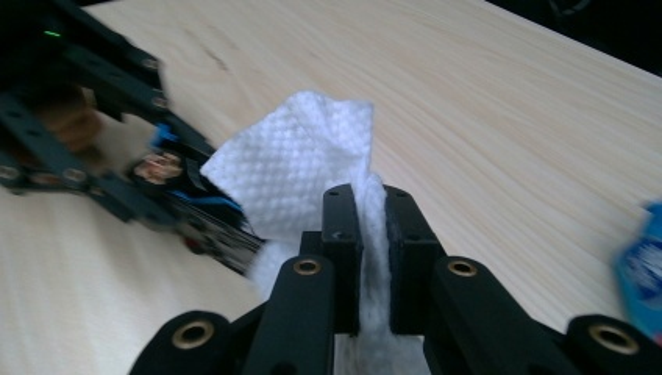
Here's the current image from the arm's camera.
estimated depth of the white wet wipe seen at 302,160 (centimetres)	12
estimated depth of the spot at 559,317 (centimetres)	18
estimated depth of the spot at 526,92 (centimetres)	30
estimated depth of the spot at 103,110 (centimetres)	20
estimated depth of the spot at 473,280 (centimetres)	6
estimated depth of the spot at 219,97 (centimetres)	28
